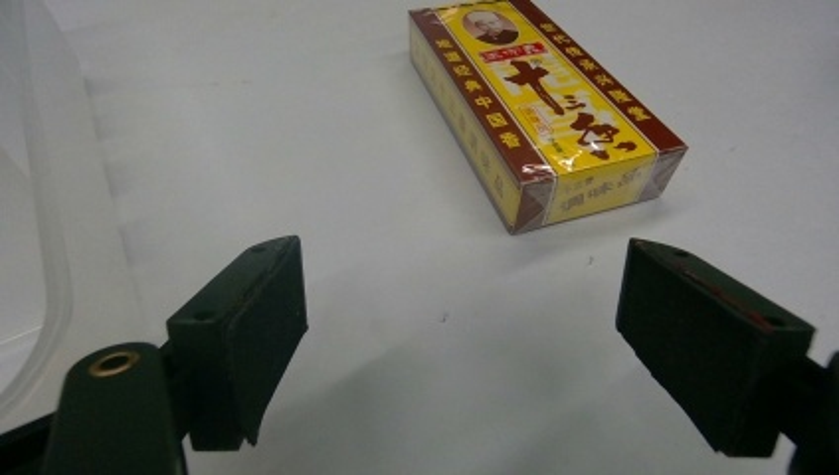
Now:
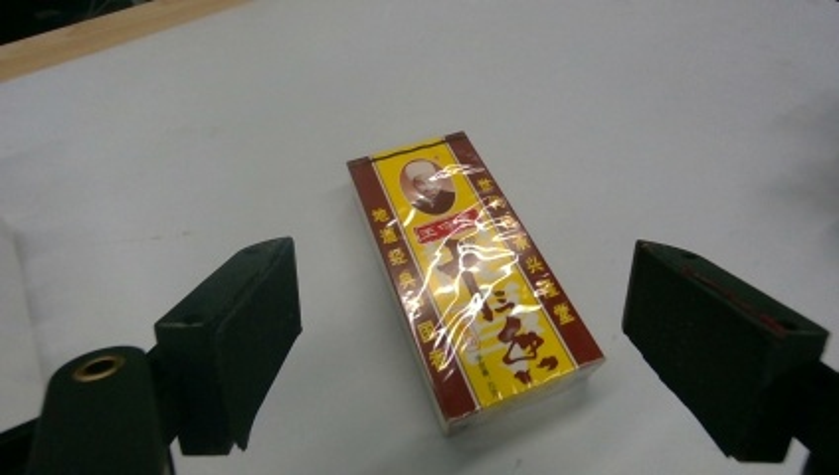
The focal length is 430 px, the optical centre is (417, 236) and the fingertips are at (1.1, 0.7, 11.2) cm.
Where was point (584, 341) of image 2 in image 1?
[663, 133]
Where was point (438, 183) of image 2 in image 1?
[500, 25]
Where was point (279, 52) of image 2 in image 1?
out of view
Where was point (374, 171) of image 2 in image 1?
[436, 16]
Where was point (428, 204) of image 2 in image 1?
[491, 38]
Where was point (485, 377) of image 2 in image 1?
[559, 152]
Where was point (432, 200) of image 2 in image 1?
[496, 35]
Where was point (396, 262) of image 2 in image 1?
[461, 74]
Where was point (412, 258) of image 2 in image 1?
[477, 71]
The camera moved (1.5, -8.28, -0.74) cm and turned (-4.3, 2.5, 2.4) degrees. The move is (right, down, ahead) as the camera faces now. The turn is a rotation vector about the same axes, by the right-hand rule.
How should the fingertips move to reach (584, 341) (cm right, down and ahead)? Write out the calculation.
In image 1: (663, 133)
Lens distortion: small
With the camera's turn undone = (663, 133) rotated by (4.3, -2.5, -2.4) degrees = (639, 91)
Parallax in y = 91 - 341 = -250 px
Pixels from centre = 91 - 236 = -145 px
Depth = (focal length × move down - pixels from centre × move ahead) / parallax = (430 × (-8.28) - (-145) × (-0.74)) / (-250) = (-3560.4 - 107.3) / (-250) = -3667.7 / (-250) = 14.7 cm
Right of the camera = (x - centre x) × depth / focal length = (584 - 417) × 14.7 / 430 = 5.7 cm
Down from the camera = (y - centre y) × depth / focal length = (341 - 236) × 14.7 / 430 = 3.6 cm
Offset = (right, down, depth) - fingertips = (5.7, 3.6, 14.7) - (1.1, 0.7, 11.2) = (4.6, 2.9, 3.5) cm
Between the fingers? no
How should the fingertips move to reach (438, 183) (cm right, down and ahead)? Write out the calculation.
In image 1: (500, 25)
Lens distortion: small
With the camera's turn undone = (500, 25) rotated by (4.3, -2.5, -2.4) degrees = (474, -18)
Parallax in y = -18 - 183 = -201 px
Pixels from centre = -18 - 236 = -254 px
Depth = (focal length × move down - pixels from centre × move ahead) / parallax = (430 × (-8.28) - (-254) × (-0.74)) / (-201) = (-3560.4 - 187.96) / (-201) = -3748.36 / (-201) = 18.6 cm
Right of the camera = (x - centre x) × depth / focal length = (438 - 417) × 18.6 / 430 = 0.9 cm
Down from the camera = (y - centre y) × depth / focal length = (183 - 236) × 18.6 / 430 = -2.3 cm
Offset = (right, down, depth) - fingertips = (0.9, -2.3, 18.6) - (1.1, 0.7, 11.2) = (-0.2, -3.0, 7.4) cm
Between the fingers? no
